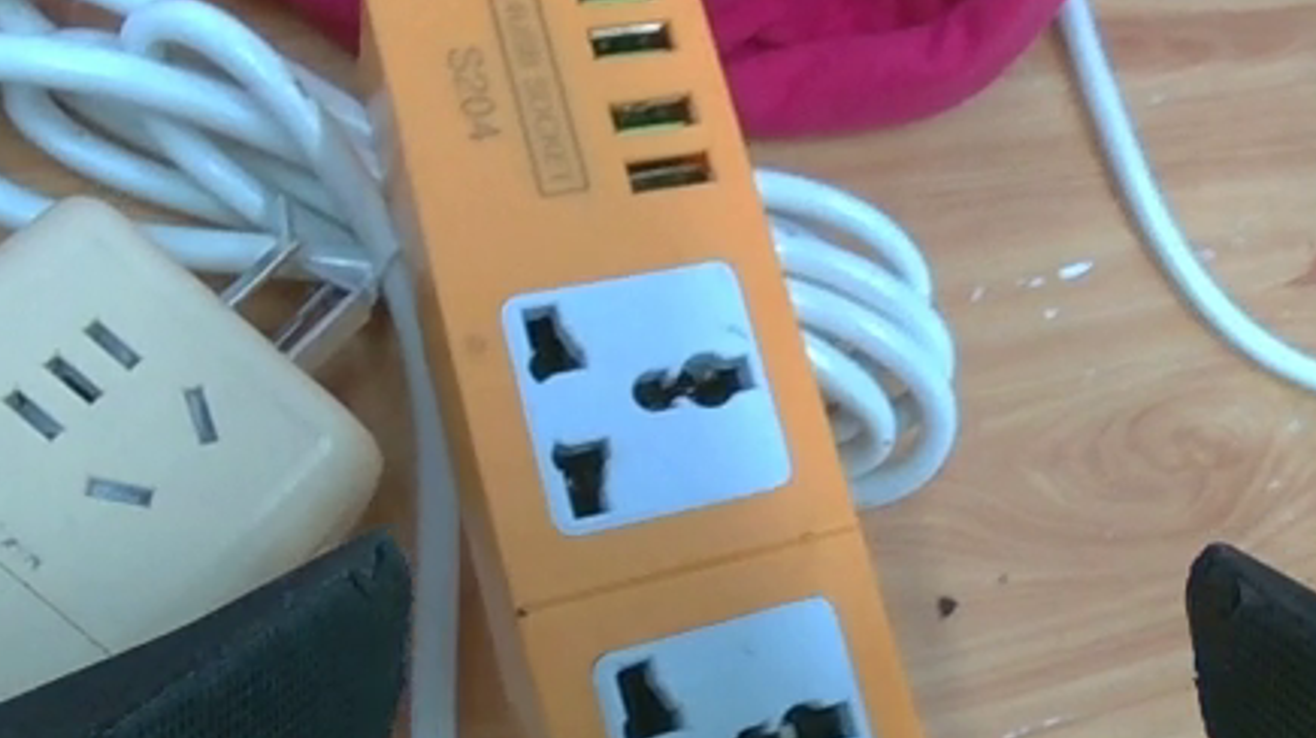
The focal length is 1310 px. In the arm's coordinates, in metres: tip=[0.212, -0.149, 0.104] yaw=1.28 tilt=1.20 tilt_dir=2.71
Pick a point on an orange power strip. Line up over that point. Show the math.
Orange power strip: at (658, 446)
Spot straight below the gripper: (728, 590)
Offset right in the picture ≈ -0.010 m
Offset up in the picture ≈ 0.019 m
Picture right, in the arm's axes = (cos(yaw), sin(yaw)) = (cos(1.28), sin(1.28)) = (0.287, 0.958)
Picture up, in the arm's axes = (-sin(yaw), cos(yaw)) = (-0.958, 0.287)
Move = offset right × picture right + offset up × picture up = -0.010 × (0.287, 0.958) + 0.019 × (-0.958, 0.287) = (-0.021, -0.004) m
New position = tip + move = (0.212, -0.149) + (-0.021, -0.004) = (0.191, -0.153) m
Length of the move = √((-0.021)² + (-0.004)²) = 0.021 m
Already lined up (within 0.02 m)? 0.021 ≥ 0.02, so no
